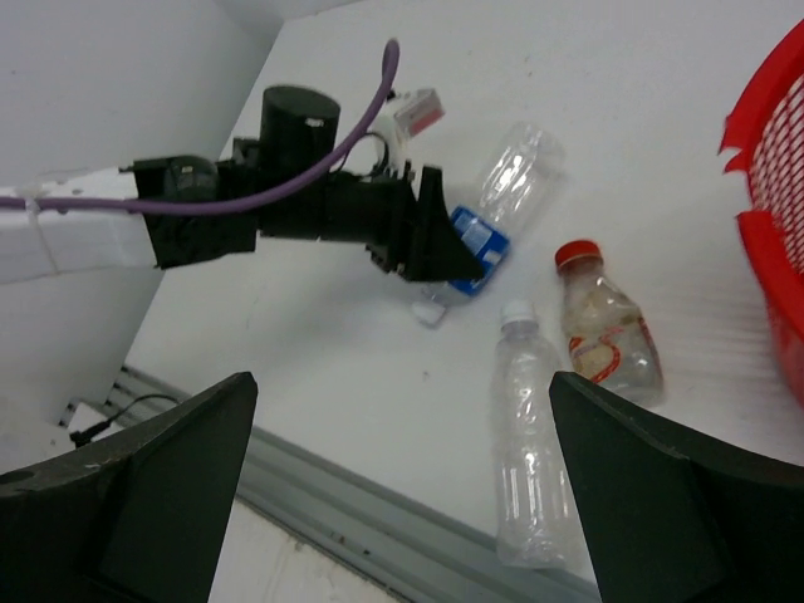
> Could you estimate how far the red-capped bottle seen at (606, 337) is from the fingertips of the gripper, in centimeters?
The fingertips are 27 cm from the red-capped bottle seen at (606, 337).
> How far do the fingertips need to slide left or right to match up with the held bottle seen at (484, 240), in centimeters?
7 cm right.
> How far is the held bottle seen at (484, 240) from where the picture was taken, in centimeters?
I'd estimate 46 cm.
